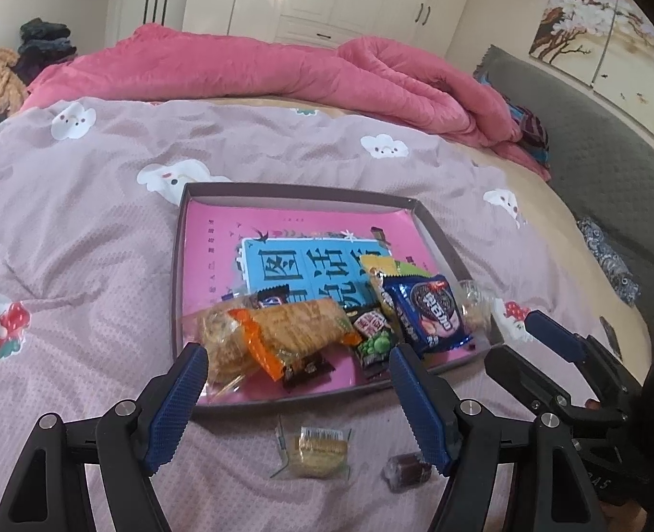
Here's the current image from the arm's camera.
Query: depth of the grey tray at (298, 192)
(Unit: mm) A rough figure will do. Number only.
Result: 336
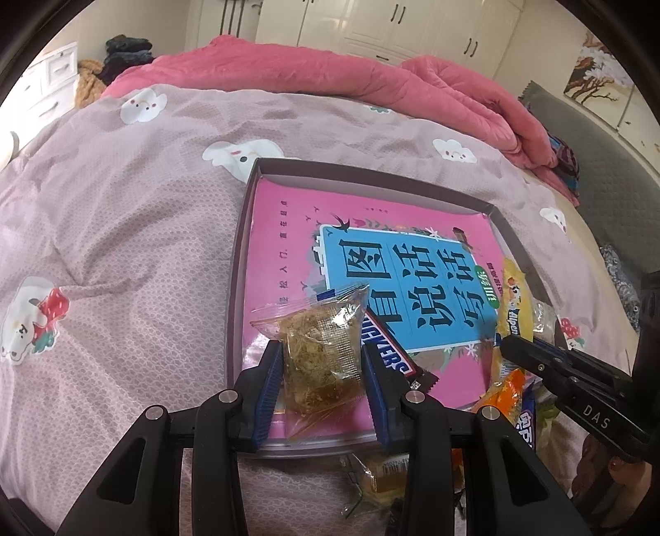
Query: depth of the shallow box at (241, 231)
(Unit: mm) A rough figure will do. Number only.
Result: 164
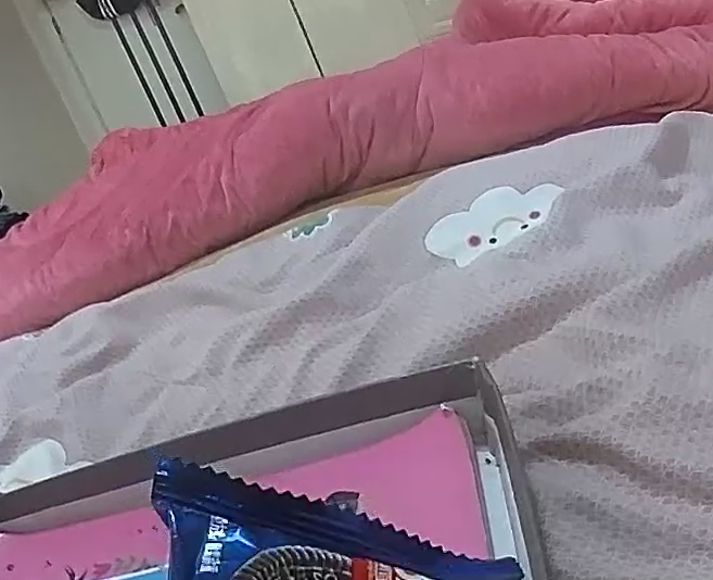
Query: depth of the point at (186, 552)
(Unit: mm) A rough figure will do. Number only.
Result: 104
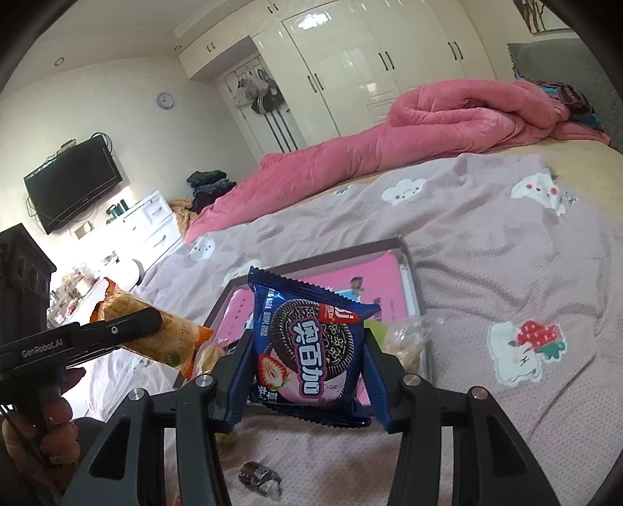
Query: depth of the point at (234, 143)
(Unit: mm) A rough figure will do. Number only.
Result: 2879
